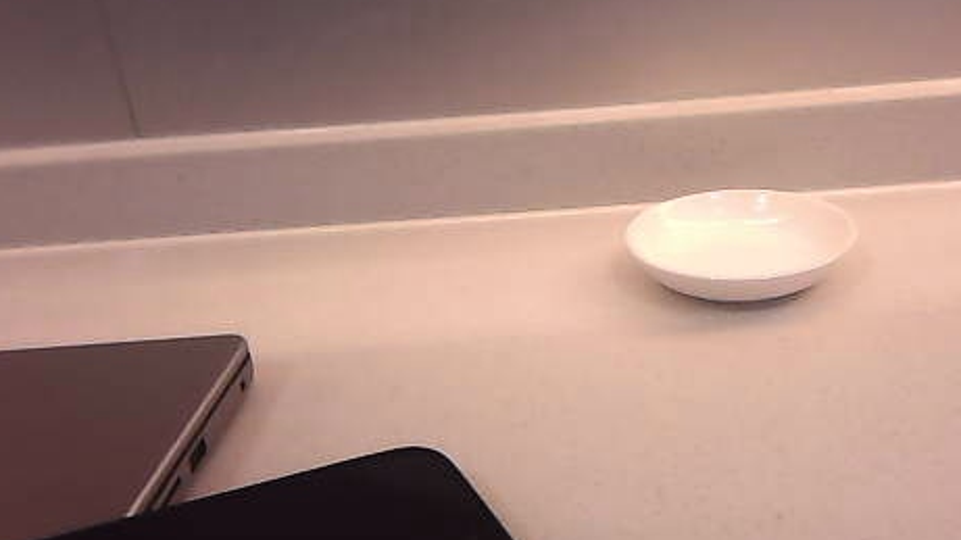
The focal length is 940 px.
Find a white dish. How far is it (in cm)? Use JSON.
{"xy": [713, 244], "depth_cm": 44.7}
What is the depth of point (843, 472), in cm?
29.7
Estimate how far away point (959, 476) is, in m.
0.291
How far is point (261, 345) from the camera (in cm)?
40.3
